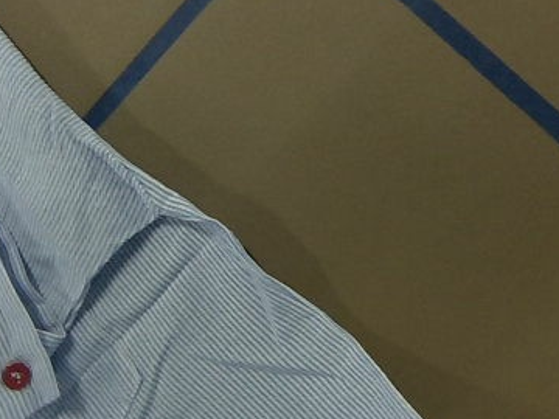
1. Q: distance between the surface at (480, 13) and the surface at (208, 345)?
Approximately 19.2 centimetres.
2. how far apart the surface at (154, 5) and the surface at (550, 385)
Somewhere around 24.8 centimetres.
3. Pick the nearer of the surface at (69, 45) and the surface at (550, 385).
The surface at (550, 385) is nearer.
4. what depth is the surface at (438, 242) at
It's 31.5 centimetres away.
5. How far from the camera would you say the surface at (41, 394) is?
The depth is 34.4 centimetres.
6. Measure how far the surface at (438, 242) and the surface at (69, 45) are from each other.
20.2 centimetres or so.
